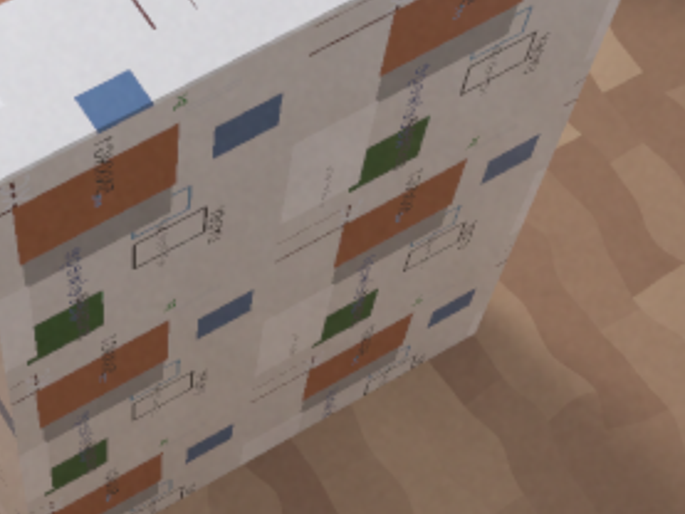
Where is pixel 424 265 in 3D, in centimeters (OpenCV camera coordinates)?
(2.8, 0.3, 60.9)

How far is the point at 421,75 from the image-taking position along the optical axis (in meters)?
0.478

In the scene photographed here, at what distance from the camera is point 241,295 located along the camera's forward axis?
53.0 centimetres

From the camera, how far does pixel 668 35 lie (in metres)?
0.797

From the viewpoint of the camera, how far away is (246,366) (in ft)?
1.922

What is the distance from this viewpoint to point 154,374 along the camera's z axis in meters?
0.541

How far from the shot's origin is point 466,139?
1.759 ft

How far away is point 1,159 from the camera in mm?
390

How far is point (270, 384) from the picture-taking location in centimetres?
61.6

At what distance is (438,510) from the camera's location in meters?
0.678
